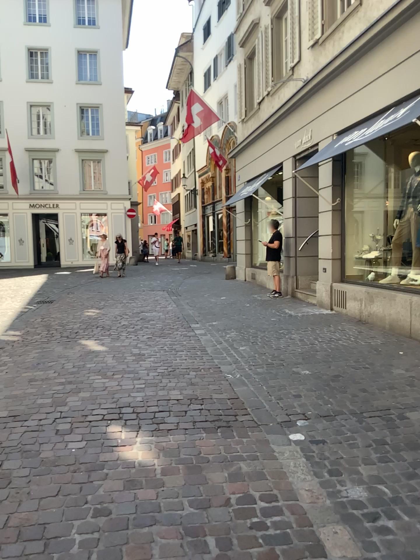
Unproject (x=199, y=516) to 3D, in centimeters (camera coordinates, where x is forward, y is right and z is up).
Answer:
(218, -6, -111)

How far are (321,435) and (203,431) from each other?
2.59 feet

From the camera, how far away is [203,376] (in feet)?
14.6

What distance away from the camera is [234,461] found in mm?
2719

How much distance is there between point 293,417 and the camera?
341 centimetres

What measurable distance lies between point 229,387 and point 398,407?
1385mm

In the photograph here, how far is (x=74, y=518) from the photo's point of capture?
2166mm

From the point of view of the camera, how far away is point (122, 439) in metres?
3.00

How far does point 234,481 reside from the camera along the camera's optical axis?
8.19ft

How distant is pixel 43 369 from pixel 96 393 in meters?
0.93

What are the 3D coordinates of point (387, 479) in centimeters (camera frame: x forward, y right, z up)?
(253, 96, -109)

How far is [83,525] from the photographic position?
2.12 meters

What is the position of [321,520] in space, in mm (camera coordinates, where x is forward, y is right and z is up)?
(2168, 515, -1128)

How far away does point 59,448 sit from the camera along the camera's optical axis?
2883mm

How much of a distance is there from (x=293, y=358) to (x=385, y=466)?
90.7 inches

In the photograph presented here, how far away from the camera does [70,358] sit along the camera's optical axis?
489cm
